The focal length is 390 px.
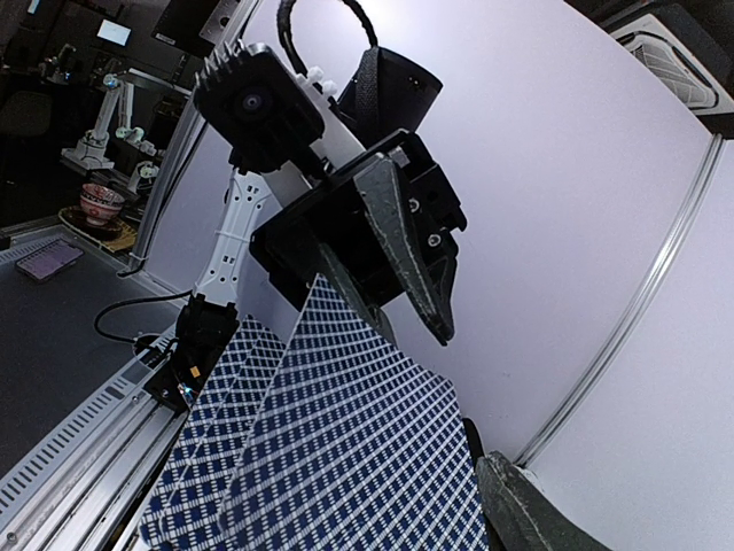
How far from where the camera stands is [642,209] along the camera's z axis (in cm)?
70.6

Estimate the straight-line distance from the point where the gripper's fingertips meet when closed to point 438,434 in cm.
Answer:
2.4

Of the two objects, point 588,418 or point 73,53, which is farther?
point 73,53

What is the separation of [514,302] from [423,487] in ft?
2.435

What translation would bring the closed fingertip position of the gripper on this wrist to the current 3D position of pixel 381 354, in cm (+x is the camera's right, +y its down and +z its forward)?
(0.3, -2.7, 2.7)

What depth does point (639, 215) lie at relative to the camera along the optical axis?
70.9 cm

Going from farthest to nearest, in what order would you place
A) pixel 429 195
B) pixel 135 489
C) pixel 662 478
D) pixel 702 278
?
pixel 702 278 > pixel 662 478 > pixel 135 489 > pixel 429 195

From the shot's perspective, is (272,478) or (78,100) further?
(78,100)

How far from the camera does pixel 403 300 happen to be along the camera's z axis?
0.770 m

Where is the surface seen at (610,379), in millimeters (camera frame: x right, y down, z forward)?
(546, 238, 745)

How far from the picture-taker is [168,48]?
329.9 centimetres

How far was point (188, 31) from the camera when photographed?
68.9 centimetres

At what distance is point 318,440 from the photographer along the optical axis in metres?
0.082

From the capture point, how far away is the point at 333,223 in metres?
0.183

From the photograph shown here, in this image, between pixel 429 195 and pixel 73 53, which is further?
pixel 73 53

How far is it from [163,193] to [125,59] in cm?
405.0

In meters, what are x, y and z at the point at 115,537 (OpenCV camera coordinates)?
(-0.269, 0.280, 0.287)

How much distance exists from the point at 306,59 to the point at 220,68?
621 millimetres

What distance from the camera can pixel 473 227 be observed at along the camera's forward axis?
0.731 meters

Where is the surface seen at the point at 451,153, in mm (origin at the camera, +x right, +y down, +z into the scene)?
(154, -225, 698)

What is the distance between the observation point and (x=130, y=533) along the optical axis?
0.996ft

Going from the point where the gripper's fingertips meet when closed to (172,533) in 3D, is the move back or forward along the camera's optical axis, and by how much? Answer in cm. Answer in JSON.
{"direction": "back", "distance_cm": 4.6}

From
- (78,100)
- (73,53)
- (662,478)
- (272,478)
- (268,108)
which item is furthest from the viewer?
(78,100)

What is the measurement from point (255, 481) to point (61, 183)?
119.26 inches

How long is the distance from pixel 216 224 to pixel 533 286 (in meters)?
0.661

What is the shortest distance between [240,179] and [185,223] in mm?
309

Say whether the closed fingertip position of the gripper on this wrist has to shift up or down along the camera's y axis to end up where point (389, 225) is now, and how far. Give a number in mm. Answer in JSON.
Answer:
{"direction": "up", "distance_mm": 70}
